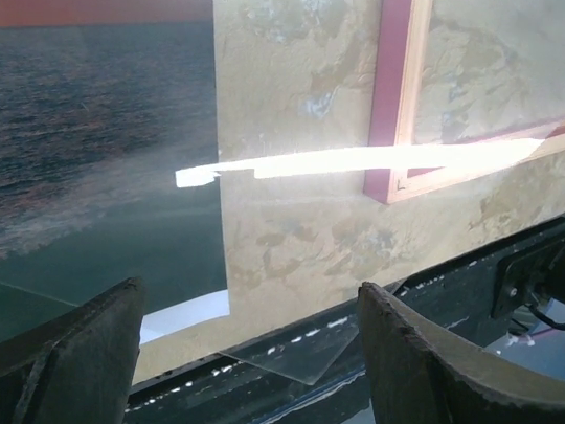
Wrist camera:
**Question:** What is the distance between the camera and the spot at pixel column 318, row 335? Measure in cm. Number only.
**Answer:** 32.3

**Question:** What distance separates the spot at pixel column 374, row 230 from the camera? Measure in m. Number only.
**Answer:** 0.306

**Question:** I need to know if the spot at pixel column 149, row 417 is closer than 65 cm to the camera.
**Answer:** yes

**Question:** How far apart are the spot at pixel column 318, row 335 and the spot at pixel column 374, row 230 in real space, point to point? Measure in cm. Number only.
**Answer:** 8.6

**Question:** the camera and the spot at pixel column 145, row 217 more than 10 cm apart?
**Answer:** yes

